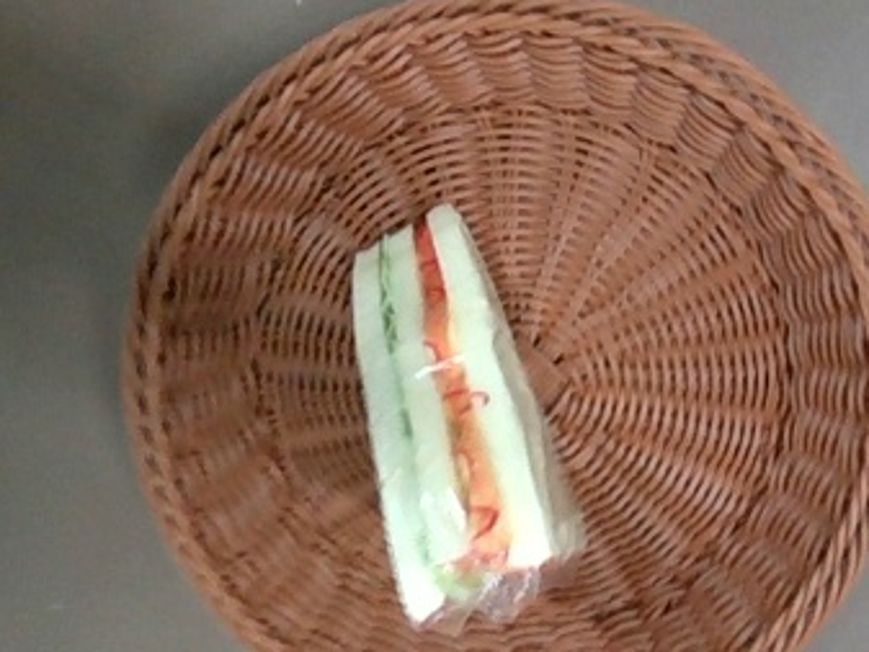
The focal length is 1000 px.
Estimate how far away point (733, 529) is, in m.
0.424
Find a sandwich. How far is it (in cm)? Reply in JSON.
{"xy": [457, 416], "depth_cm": 33.0}
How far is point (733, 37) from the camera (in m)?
0.393
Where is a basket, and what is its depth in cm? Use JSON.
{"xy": [756, 261], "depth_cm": 40.0}
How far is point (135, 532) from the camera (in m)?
0.445
